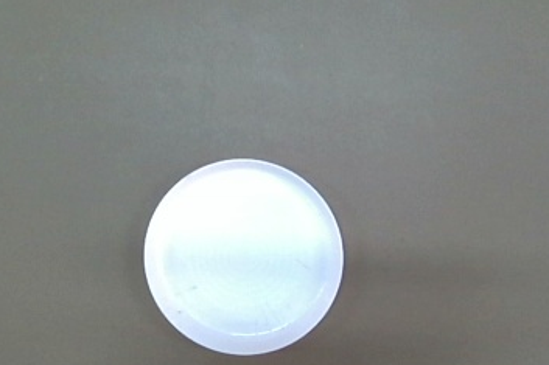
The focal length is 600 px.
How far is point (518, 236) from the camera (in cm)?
56.8
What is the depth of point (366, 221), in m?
0.567
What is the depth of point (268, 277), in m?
0.569
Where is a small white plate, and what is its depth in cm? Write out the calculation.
Pixel: (241, 246)
Endpoints: (145, 257), (342, 257)
Apparent span = 342 - 145 = 197 px
True span ~ 18.3 cm
Depth = focal length * true span / apparent span = 600 * 18.3 / 197 = 55.7 cm
